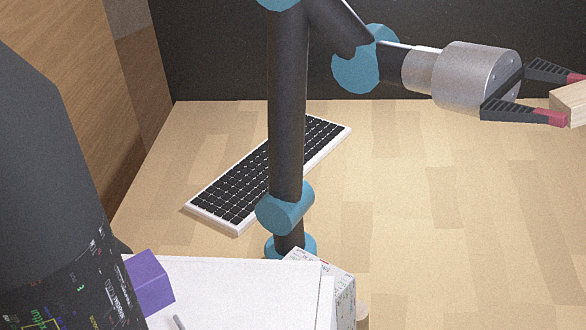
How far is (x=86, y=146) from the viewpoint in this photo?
1.153 m

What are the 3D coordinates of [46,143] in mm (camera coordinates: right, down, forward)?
(-117, -10, 268)

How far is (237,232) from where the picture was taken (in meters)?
0.939

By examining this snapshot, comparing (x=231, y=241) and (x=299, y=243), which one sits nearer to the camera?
(x=299, y=243)

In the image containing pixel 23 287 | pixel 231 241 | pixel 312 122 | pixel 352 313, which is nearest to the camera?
pixel 23 287

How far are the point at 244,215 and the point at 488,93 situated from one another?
0.520m

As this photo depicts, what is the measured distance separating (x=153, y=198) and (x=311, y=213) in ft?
0.988

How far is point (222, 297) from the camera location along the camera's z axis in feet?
1.544

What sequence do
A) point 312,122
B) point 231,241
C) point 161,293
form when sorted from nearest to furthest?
point 161,293 → point 231,241 → point 312,122

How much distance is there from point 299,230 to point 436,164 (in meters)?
0.361

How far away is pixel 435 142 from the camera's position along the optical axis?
1.116 metres

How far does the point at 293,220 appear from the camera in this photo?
78.6 centimetres

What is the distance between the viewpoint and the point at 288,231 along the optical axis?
79.6cm

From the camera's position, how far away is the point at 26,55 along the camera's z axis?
0.953 m

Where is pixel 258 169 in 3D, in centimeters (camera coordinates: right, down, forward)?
(-6.5, 0.9, 106.1)

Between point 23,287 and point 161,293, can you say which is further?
point 161,293

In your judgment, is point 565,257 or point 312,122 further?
point 312,122

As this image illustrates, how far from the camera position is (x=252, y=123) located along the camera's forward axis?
122.4 centimetres

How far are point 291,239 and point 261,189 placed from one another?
204 millimetres

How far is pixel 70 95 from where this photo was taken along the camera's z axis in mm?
1092

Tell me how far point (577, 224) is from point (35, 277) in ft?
2.811

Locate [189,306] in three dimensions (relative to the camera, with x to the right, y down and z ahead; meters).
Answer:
(-0.086, 0.117, 0.466)

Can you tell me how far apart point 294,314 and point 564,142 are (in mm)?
835
